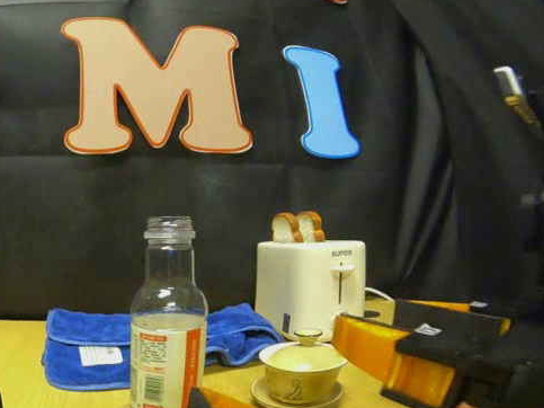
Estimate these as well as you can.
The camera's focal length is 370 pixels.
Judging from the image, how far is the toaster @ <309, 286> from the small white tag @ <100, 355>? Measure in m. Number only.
0.316

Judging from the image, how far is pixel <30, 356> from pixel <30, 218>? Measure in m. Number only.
0.293

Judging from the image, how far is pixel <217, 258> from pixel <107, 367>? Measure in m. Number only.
0.359

